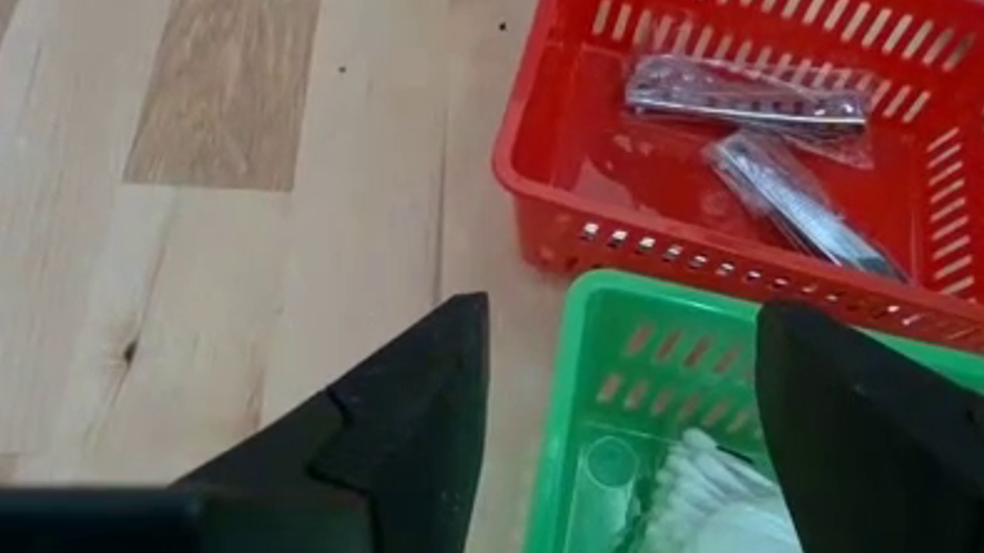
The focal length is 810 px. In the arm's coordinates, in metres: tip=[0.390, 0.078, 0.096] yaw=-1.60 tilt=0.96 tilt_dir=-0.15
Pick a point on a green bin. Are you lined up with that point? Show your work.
Green bin: at (601, 402)
Spot straight below the gripper: (553, 437)
Offset right in the picture ≈ 0.020 m
Offset up in the picture ≈ 0.024 m
Picture right, in the arm's axes = (cos(yaw), sin(yaw)) = (cos(-1.60), sin(-1.60)) = (-0.029, -1.000)
Picture up, in the arm's axes = (-sin(yaw), cos(yaw)) = (1.000, -0.029)
Move = offset right · picture right + offset up · picture up = 0.020 · (-0.029, -1.000) + 0.024 · (1.000, -0.029) = (0.023, -0.021) m
Goal = tip + move = (0.390, 0.078) + (0.023, -0.021) = (0.413, 0.057) m
Distance to move = √(0.023² + (-0.021)²) = 0.031 m
Lined up (within 0.02 m)? 0.031 ≥ 0.02, so no
